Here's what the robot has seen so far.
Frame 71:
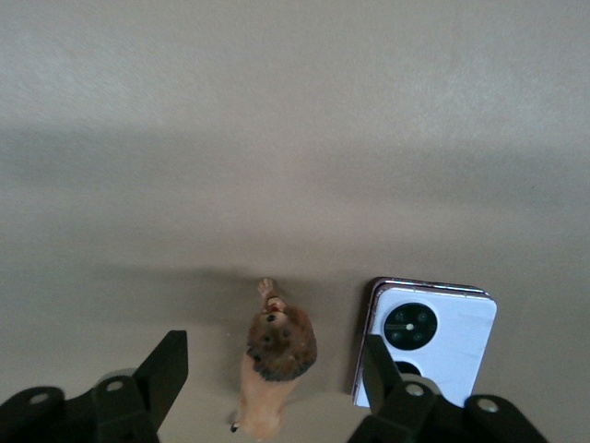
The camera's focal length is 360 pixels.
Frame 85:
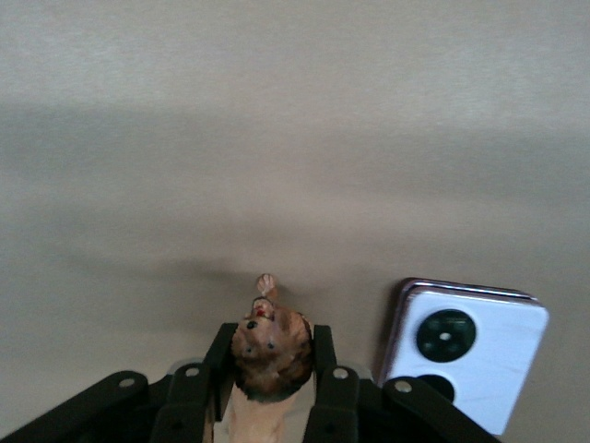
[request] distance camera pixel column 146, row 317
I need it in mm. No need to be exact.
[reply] ~195 millimeters
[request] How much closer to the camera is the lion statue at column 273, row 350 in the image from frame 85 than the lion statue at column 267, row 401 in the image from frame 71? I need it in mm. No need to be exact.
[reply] 56 millimeters
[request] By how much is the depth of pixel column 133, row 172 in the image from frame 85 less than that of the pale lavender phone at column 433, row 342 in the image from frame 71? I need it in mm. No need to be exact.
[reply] 39 millimeters
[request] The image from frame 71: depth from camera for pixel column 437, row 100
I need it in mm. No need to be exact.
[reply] ~192 millimeters
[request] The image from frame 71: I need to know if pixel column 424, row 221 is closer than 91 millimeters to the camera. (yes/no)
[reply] no
